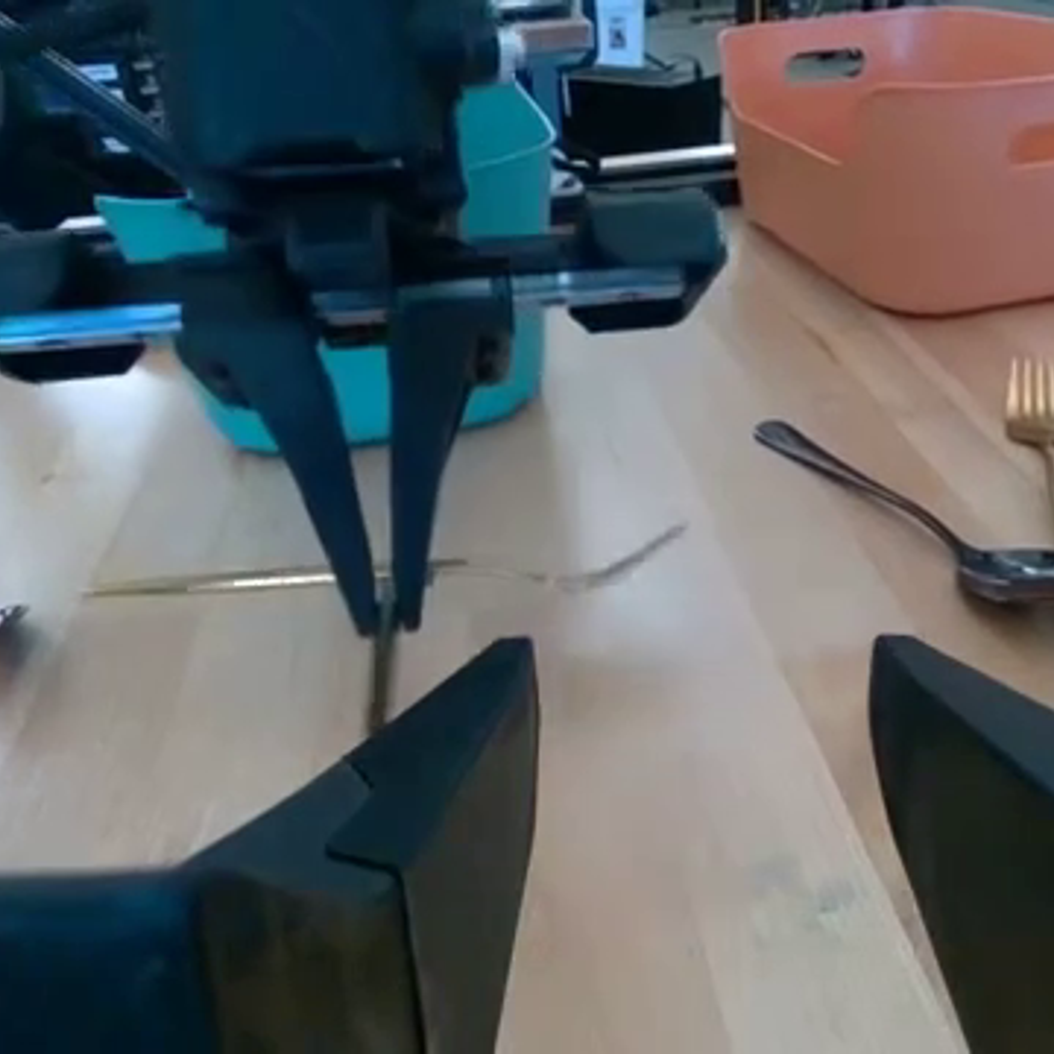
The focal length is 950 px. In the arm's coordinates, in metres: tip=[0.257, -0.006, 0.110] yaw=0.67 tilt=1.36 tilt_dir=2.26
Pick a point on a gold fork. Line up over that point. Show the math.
Gold fork: pixel (1037, 411)
Going straight down, the gripper lands: below the image
Gap right in the image ≈ 0.161 m
Gap up in the image ≈ 0.282 m
Image right, in the arm's axes = (cos(yaw), sin(yaw)) = (cos(0.67), sin(0.67)) = (0.784, 0.621)
Image up, in the arm's axes = (-sin(yaw), cos(yaw)) = (-0.621, 0.784)
Move = gap right · image right + gap up · image up = 0.161 · (0.784, 0.621) + 0.282 · (-0.621, 0.784) = (-0.049, 0.321) m
Goal = tip + move = (0.257, -0.006) + (-0.049, 0.321) = (0.208, 0.315) m
Distance to move = √((-0.049)² + 0.321²) = 0.325 m
Lined up before the move (within 0.02 m)? 0.325 ≥ 0.02, so no
